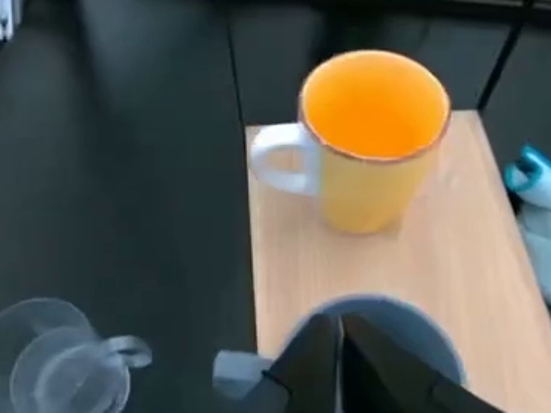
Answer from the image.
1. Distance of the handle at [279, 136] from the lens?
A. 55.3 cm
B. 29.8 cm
B.
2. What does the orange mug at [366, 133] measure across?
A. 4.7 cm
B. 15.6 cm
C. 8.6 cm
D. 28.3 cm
C.
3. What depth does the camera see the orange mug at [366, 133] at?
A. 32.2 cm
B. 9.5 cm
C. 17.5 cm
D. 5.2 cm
A.
